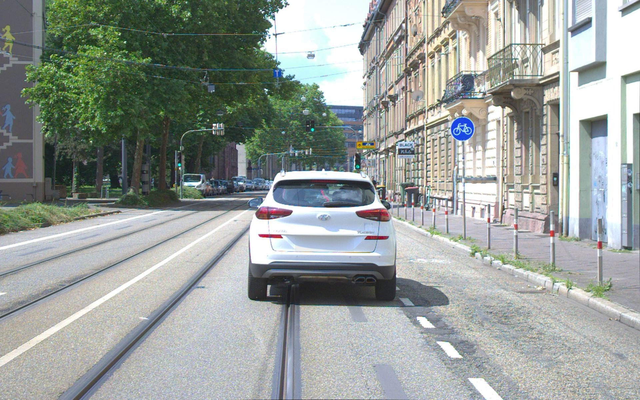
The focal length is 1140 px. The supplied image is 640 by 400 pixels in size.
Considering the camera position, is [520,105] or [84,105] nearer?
[520,105]

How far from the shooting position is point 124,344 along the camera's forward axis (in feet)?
34.7

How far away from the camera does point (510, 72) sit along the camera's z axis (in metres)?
36.2

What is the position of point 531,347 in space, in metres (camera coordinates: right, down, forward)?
(2.01, 1.42, 10.77)

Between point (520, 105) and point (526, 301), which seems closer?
point (526, 301)

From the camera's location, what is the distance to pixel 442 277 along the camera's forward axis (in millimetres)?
18293

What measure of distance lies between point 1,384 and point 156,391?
1.12 metres

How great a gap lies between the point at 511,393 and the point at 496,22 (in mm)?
32009

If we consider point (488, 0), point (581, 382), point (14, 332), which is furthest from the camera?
point (488, 0)

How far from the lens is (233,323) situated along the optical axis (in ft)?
39.7

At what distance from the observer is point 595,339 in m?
11.5

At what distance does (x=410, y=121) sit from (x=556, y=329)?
61930 mm

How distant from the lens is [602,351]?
34.8 ft

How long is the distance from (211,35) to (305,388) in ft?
170

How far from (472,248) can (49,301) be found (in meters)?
13.2

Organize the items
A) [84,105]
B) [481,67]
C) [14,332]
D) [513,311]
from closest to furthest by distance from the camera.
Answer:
[14,332], [513,311], [481,67], [84,105]

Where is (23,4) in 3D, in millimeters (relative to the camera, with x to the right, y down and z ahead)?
(-15907, -10267, 61691)

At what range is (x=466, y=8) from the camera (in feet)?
133

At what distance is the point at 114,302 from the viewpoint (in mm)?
13801

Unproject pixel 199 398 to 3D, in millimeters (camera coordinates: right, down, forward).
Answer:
(-819, 1395, 7904)

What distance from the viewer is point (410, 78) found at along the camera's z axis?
72.9m

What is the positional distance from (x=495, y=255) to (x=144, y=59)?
35.0m

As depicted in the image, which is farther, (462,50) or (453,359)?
(462,50)
